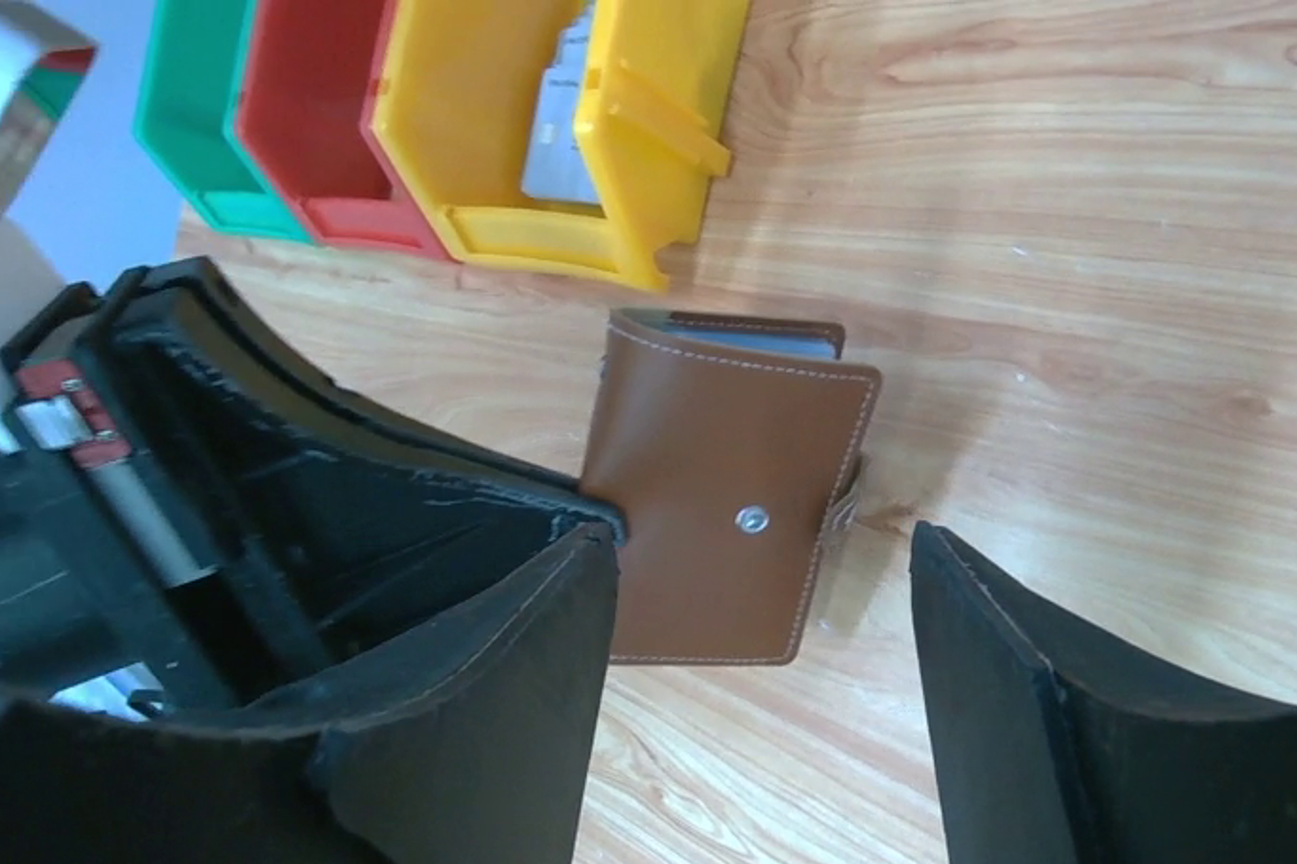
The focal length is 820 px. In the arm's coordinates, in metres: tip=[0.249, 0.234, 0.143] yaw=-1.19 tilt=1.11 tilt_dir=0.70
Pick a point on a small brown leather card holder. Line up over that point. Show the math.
Small brown leather card holder: pixel (732, 399)
Going straight down, the gripper lands at: (967, 556)
Error right in the image ≈ -0.035 m
Error up in the image ≈ 0.041 m
Image right, in the arm's axes = (cos(yaw), sin(yaw)) = (cos(-1.19), sin(-1.19)) = (0.372, -0.928)
Image up, in the arm's axes = (-sin(yaw), cos(yaw)) = (0.928, 0.372)
Move = error right · image right + error up · image up = -0.035 · (0.372, -0.928) + 0.041 · (0.928, 0.372) = (0.025, 0.048) m
Goal = tip + move = (0.249, 0.234) + (0.025, 0.048) = (0.274, 0.282) m
Length of the move = √(0.025² + 0.048²) = 0.054 m
Lined up before moving (within 0.02 m)? 0.054 ≥ 0.02, so no
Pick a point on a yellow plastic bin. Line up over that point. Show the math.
Yellow plastic bin: pixel (469, 48)
Going straight down, the gripper lands at: (967, 556)
Error right in the image ≈ -0.180 m
Error up in the image ≈ 0.209 m
Image right, in the arm's axes = (cos(yaw), sin(yaw)) = (cos(-1.19), sin(-1.19)) = (0.372, -0.928)
Image up, in the arm's axes = (-sin(yaw), cos(yaw)) = (0.928, 0.372)
Move = error right · image right + error up · image up = -0.180 · (0.372, -0.928) + 0.209 · (0.928, 0.372) = (0.127, 0.245) m
Goal = tip + move = (0.249, 0.234) + (0.127, 0.245) = (0.376, 0.479) m
Length of the move = √(0.127² + 0.245²) = 0.276 m
Lined up before moving (within 0.02 m)? 0.276 ≥ 0.02, so no
